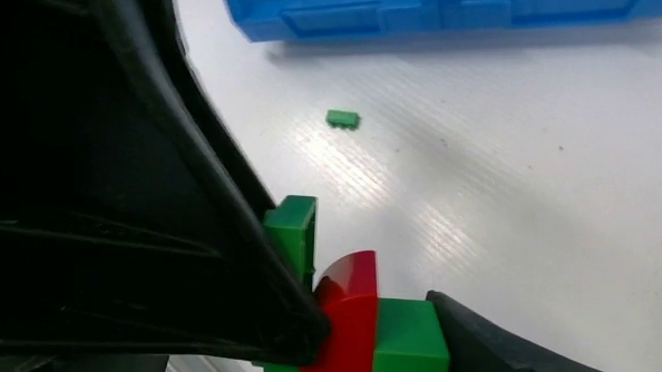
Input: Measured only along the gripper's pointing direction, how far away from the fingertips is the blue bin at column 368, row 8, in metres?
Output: About 0.230 m.
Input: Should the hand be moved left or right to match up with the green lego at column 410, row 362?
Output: Right.
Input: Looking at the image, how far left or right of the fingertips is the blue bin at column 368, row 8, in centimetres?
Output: Right 4.0 cm.
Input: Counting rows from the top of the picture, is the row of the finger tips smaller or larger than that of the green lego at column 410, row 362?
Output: Smaller.
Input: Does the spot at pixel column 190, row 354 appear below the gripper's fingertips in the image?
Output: Yes.
